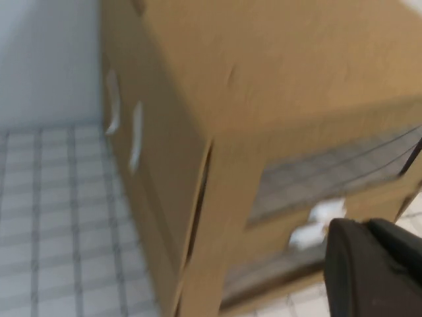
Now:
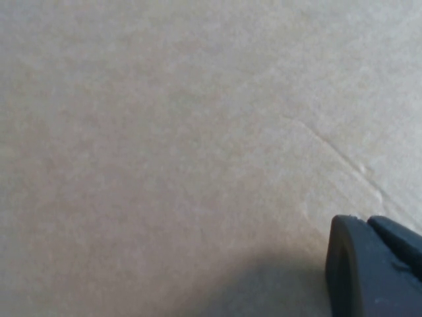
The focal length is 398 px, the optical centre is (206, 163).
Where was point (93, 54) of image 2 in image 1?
out of view
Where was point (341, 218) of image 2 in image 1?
on the gripper
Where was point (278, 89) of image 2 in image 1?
out of view
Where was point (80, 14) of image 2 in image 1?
out of view
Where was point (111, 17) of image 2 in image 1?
out of view
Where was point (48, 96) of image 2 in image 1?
out of view
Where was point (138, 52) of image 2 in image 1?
out of view
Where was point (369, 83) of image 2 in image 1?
out of view
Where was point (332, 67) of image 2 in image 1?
out of view
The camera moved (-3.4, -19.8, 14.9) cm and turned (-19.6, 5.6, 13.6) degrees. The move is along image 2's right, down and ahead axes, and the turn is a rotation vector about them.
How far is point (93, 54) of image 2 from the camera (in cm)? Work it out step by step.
Match in image 1: out of view, so can't triangulate
Depth by eye ~ 7.7 cm
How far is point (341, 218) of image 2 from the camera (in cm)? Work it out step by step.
Match in image 1: it moves with the camera, so can't triangulate
Depth by eye ~ 6.3 cm
